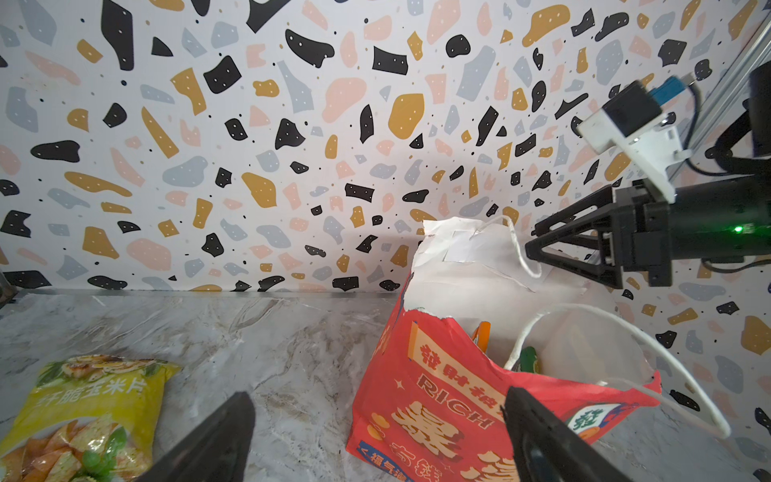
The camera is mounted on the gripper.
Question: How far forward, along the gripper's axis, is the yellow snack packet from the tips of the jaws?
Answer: 97 millimeters

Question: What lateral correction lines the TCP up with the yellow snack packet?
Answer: 283 millimeters to the left

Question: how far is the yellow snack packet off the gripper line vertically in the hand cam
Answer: 166 millimeters down

